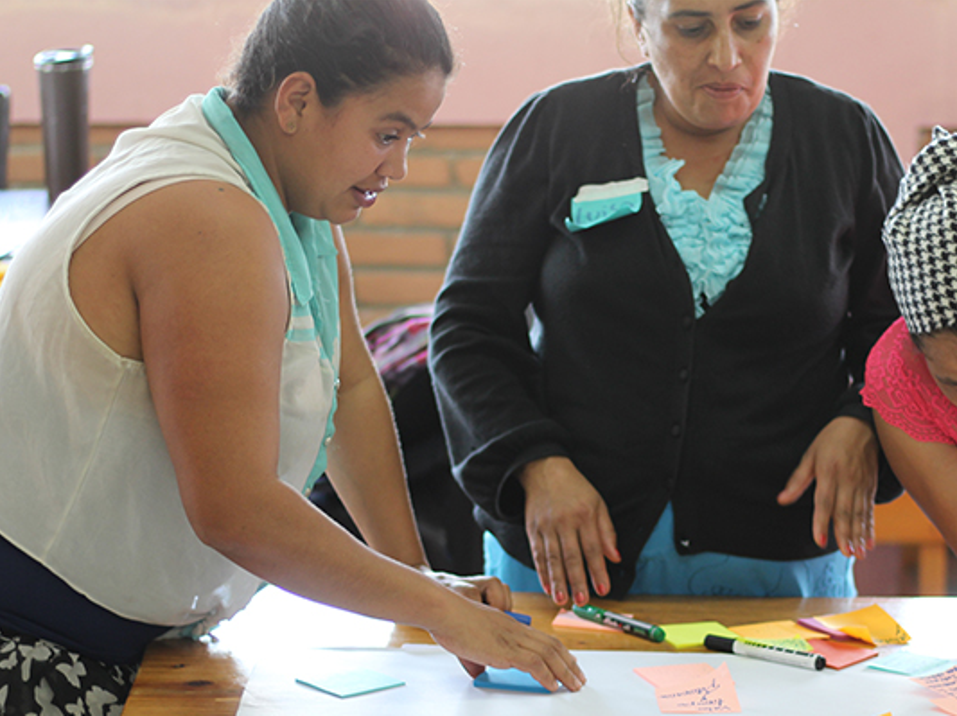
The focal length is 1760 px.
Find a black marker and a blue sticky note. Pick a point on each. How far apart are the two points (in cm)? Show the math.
Black marker: at (767, 652), depth ~ 186.0 cm
Blue sticky note: at (349, 682), depth ~ 179.2 cm
Offset across the image ~ 43.2 cm
Depth offset = 186.0 - 179.2 = 6.8 cm
Total distance = sqrt(offset across the image**2 + depth offset**2) = sqrt(43.2**2 + 6.8**2) = 43.7 cm
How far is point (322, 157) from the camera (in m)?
1.72
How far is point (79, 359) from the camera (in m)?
1.62
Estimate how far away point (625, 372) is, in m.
2.08
